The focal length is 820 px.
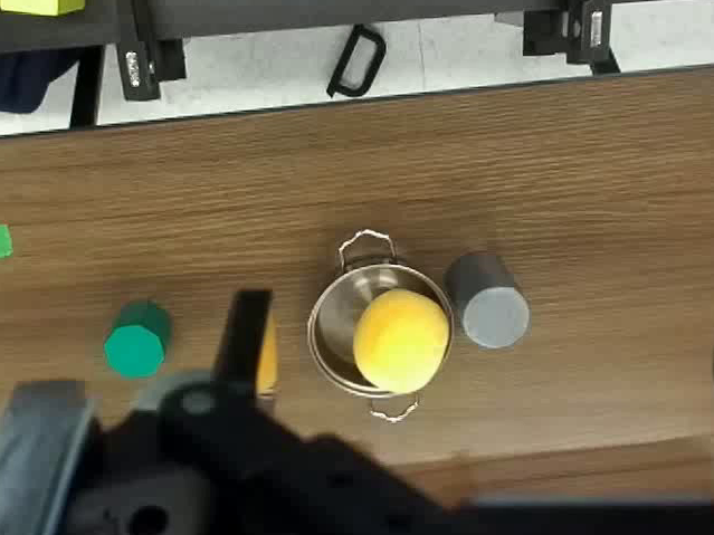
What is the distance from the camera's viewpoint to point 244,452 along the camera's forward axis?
0.335ft

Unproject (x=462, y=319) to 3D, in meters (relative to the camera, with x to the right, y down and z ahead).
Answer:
(0.070, 0.035, 0.553)

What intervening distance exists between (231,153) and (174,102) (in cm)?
76.1

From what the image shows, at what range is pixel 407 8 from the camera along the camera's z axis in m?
0.509

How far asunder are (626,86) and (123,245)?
0.364 m

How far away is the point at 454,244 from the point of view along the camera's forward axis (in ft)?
1.928

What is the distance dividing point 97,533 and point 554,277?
1.713 ft

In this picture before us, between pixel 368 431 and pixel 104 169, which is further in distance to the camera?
pixel 368 431

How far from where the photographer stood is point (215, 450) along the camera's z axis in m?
0.105

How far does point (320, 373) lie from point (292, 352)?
27mm

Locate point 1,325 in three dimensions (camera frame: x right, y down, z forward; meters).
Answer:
(-0.255, 0.042, 0.592)

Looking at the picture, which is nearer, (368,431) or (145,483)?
(145,483)

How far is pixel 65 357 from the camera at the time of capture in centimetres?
60.3

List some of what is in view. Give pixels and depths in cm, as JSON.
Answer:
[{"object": "metal pot", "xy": [335, 324], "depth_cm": 59.5}, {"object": "gray block", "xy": [491, 306], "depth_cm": 54.1}, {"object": "table", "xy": [665, 197], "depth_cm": 58.2}]

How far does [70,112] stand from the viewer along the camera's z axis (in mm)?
1167

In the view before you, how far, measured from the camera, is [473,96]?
0.552m

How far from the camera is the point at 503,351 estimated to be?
0.620 metres

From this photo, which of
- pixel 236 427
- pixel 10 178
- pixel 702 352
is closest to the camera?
pixel 236 427
